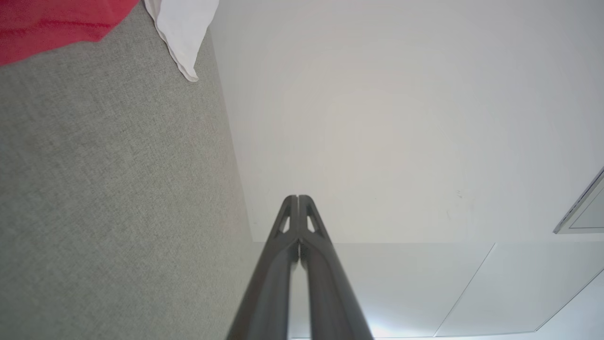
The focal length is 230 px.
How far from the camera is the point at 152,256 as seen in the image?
0.187 m

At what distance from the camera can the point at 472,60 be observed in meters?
0.482

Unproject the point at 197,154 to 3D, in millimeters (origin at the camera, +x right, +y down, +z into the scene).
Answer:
(-118, -8, 263)

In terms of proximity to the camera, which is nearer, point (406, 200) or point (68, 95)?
point (68, 95)

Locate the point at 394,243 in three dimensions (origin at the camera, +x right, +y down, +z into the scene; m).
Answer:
(0.336, 0.295, 0.834)

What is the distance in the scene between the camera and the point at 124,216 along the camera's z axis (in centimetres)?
16.1

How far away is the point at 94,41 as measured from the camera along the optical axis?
0.137 m

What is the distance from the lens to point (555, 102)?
1.669 feet

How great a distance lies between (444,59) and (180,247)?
58.4 cm

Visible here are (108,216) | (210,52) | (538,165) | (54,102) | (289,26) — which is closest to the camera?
(54,102)

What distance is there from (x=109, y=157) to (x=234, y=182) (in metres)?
0.254

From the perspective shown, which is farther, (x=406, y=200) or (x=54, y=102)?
(x=406, y=200)

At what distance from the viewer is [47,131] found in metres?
0.113

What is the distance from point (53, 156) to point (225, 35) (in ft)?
1.510

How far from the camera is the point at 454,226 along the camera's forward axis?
0.764 m

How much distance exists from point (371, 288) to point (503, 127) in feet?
2.679

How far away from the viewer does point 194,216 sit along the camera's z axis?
0.252m

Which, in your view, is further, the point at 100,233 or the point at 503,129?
the point at 503,129

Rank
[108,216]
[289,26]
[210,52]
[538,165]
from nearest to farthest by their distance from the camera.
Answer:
[108,216]
[210,52]
[289,26]
[538,165]

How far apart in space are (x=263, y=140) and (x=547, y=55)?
664 millimetres

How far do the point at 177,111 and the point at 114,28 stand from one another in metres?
0.085

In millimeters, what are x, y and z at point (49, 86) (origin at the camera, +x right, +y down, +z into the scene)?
(-131, -39, 113)

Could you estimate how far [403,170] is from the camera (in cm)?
65.4
